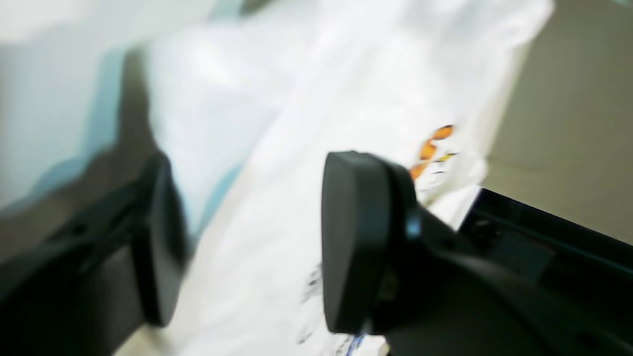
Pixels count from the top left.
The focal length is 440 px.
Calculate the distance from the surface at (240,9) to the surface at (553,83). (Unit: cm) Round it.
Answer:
Roughly 72 centimetres.
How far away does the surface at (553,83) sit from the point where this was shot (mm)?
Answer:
Somewhere near 721 millimetres.
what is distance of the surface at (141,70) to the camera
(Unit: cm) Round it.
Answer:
Roughly 11 centimetres.
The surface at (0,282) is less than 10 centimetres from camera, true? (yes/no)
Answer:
Yes
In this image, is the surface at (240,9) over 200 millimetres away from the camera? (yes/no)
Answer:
No
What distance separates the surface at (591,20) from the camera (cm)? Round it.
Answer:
It's about 65 centimetres away.
